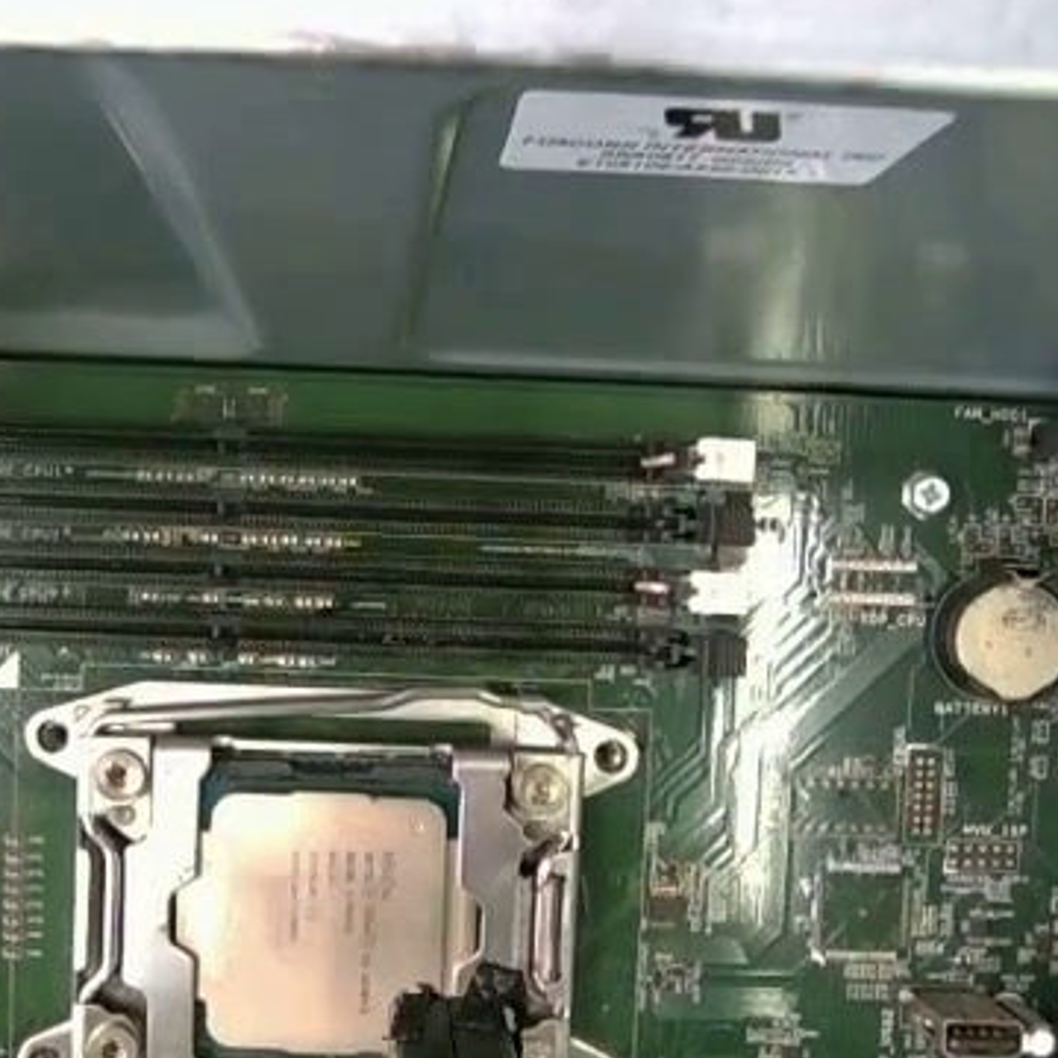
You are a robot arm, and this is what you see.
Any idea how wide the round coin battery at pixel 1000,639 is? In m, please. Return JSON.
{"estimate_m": 0.024}
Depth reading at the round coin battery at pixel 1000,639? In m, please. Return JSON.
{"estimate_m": 0.196}
